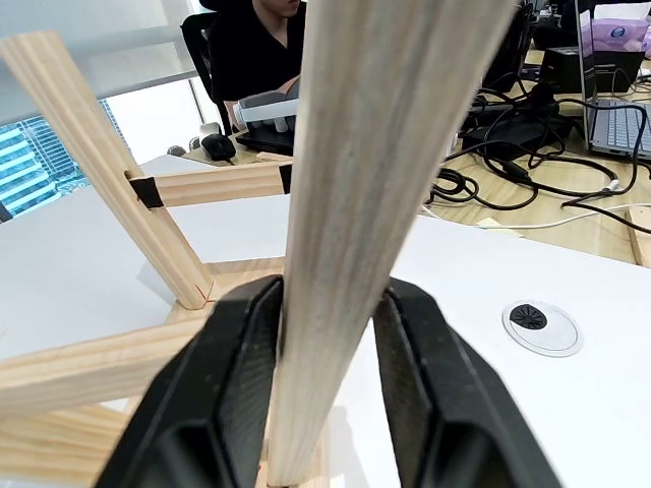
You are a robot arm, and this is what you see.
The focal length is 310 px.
In three-dimensional space, how far apart are point (311, 247) and point (485, 279)?
=> Looks like 28.9 centimeters.
In three-dimensional space, how far apart are point (179, 183) and point (51, 327)?
=> Looks like 23.2 centimeters.
In three-dimensional space, how far apart are point (165, 270) and point (486, 157)?
=> Looks like 51.1 centimeters.
Tell me which of point (311, 247) and point (165, 270) is more distant from the lens.
=> Point (165, 270), it's more distant.
What's the distance from my viewpoint to point (179, 183)?
=> I'd say 23.4 centimeters.
From this vantage point, how far off is point (51, 327)?
=> The camera is 32.0 centimeters from point (51, 327).
